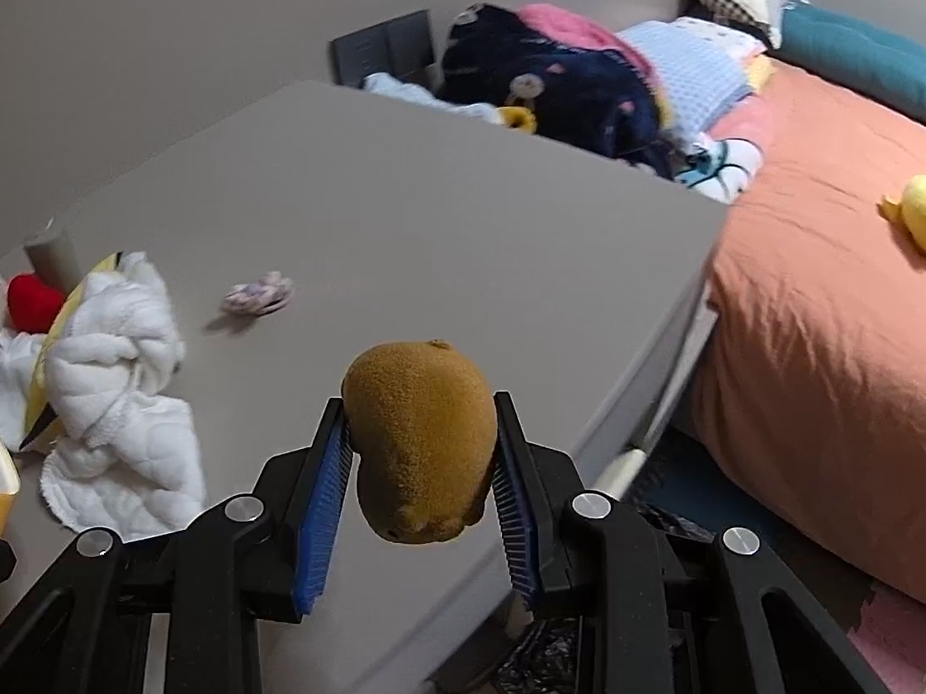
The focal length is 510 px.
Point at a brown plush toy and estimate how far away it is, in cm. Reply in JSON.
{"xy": [420, 410], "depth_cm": 9.8}
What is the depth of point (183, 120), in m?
0.499
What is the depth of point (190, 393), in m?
0.247
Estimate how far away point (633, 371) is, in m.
0.229
